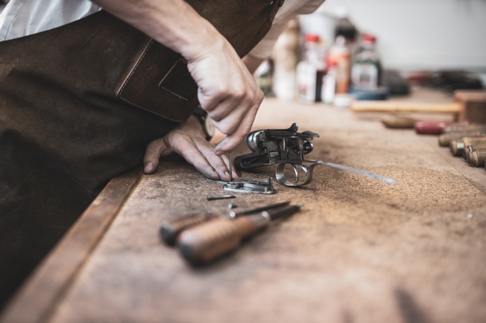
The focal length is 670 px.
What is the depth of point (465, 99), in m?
1.437
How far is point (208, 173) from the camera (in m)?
0.960
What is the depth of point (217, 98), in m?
0.850
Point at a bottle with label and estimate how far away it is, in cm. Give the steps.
Pixel: (311, 70)
Opposite edges: (307, 102), (314, 34)
Size in pixels = √((314 - 307)² + (102 - 34)²) = 68 px
True size ≈ 18.5 cm
Depth = focal length · true size / size in pixels = 670 · 18.5 / 68 = 182.3 cm
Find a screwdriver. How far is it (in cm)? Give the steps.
Pixel: (199, 218)
Opposite edges: (159, 231), (288, 201)
Size in pixels = √((288 - 159)² + (231 - 201)²) = 132 px
True size ≈ 14.6 cm
Depth = focal length · true size / size in pixels = 670 · 14.6 / 132 = 74.1 cm
